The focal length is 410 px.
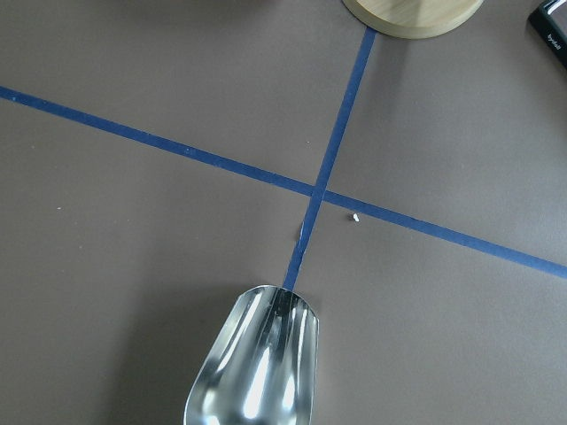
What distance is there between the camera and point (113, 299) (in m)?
0.355

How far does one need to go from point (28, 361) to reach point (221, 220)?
20.4 cm

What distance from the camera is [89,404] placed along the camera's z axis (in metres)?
0.349

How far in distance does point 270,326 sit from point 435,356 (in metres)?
0.145

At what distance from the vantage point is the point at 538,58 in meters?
0.370

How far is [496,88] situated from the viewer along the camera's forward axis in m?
0.368

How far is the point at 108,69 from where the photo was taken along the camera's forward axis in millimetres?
368

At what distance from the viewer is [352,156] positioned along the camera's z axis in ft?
1.193

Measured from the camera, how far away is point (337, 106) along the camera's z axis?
0.366 metres

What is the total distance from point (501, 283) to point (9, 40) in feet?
1.611

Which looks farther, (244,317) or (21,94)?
(21,94)

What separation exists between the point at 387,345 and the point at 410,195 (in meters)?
0.132

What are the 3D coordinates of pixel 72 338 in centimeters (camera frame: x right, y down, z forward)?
(-18.3, 11.0, 35.2)

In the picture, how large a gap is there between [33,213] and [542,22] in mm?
482

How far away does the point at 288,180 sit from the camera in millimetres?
362

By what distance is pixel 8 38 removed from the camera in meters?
0.370

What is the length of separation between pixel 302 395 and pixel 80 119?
0.304m

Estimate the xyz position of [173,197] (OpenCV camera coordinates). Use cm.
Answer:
(-9.8, -1.2, 36.1)

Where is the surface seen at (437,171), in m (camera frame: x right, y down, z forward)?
(0.135, -0.035, 0.363)

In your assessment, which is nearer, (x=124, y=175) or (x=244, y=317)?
(x=244, y=317)
